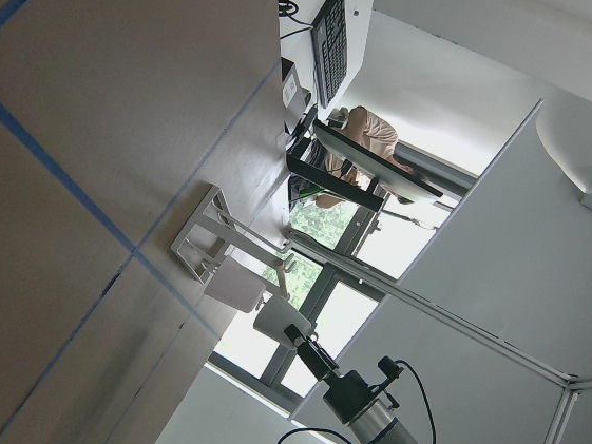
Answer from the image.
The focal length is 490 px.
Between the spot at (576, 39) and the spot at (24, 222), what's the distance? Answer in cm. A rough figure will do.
About 235 cm
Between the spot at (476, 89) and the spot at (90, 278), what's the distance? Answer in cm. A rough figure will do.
About 227 cm
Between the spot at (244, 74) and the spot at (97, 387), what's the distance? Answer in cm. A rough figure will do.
About 55 cm
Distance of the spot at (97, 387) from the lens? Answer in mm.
About 796 mm
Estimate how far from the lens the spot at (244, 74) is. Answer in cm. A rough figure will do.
About 73 cm
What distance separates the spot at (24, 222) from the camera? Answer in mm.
About 457 mm
